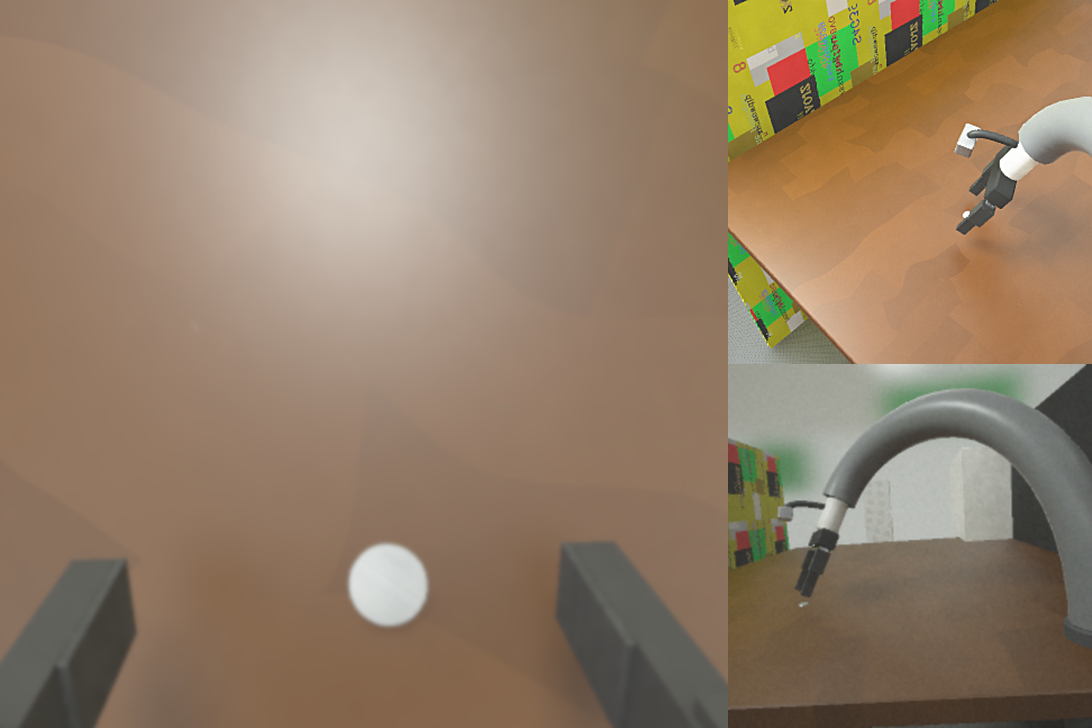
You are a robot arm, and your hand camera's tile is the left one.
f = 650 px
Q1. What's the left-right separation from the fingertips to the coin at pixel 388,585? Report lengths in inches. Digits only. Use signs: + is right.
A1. +0.4

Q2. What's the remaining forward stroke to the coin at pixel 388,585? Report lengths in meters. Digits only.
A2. 0.020

